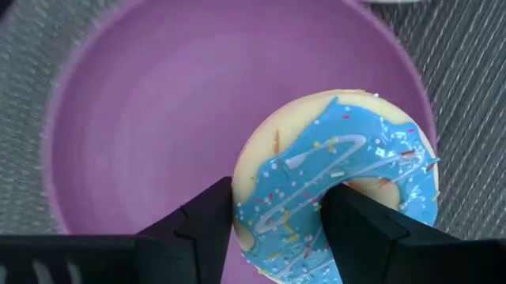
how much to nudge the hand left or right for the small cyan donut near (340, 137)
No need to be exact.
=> right 17 mm
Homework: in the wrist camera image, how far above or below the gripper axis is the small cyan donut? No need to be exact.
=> up 30 mm
